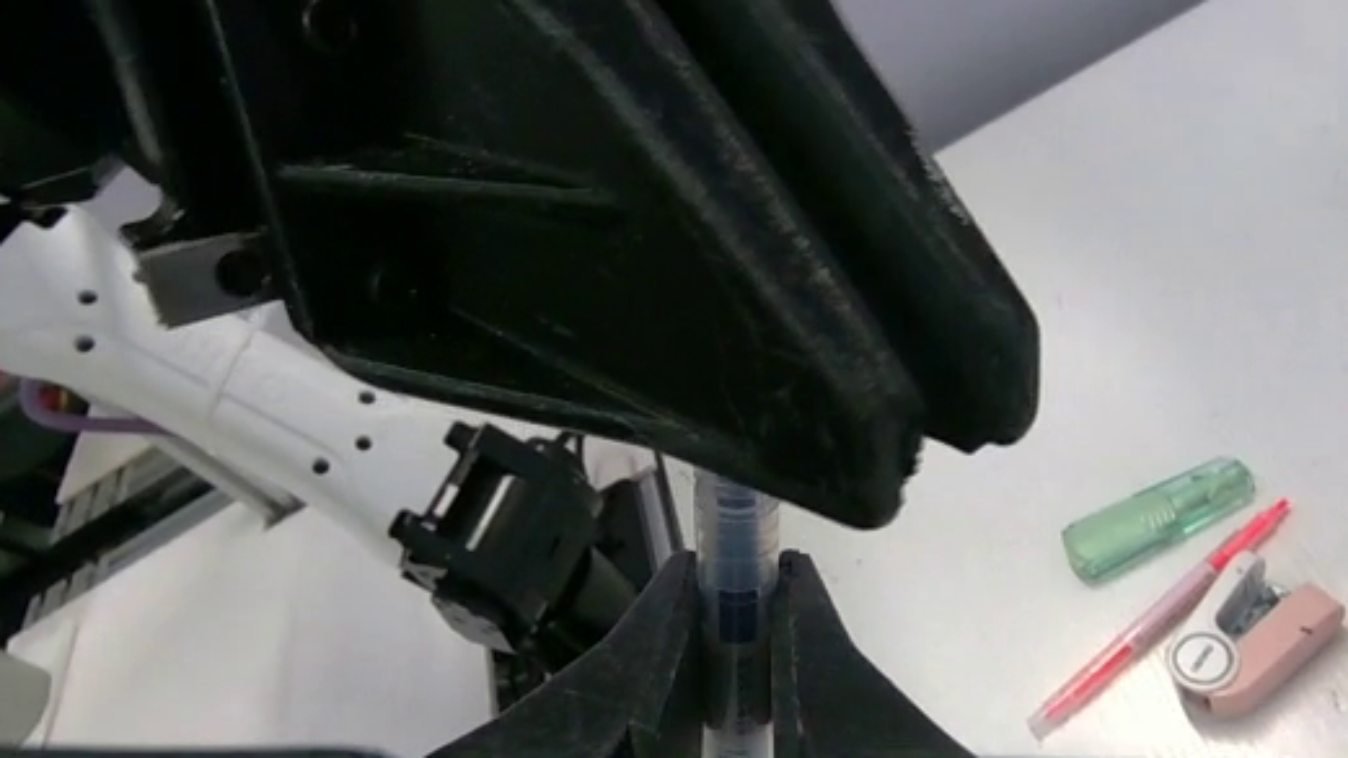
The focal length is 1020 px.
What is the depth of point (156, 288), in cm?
12.3
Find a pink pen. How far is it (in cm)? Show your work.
Position in the image: (1157, 622)
Edges: (1032, 731), (1289, 503)
Size in pixels = √((1289 − 1032)² + (731 − 503)²) = 344 px
True size ≈ 14.5 cm
Distance from the camera = focal length × true size / size in pixels = 1020 × 14.5 / 344 = 43.0 cm
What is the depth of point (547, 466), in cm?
45.5
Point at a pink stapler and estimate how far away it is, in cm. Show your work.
Position in the image: (1250, 635)
Edges: (1204, 707), (1289, 589)
Size in pixels = √((1289 − 1204)² + (707 − 589)²) = 145 px
True size ≈ 5.8 cm
Distance from the camera = focal length × true size / size in pixels = 1020 × 5.8 / 145 = 40.8 cm
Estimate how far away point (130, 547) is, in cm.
85.3
